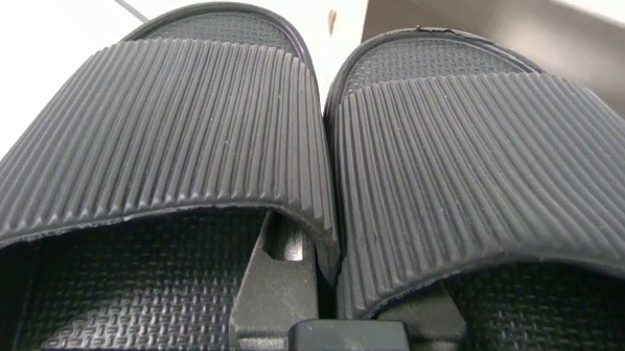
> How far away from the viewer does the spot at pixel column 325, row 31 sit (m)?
0.350 m, roughly.
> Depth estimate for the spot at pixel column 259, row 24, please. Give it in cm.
Maybe 12.9 cm.
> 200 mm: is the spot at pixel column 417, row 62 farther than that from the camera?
nope
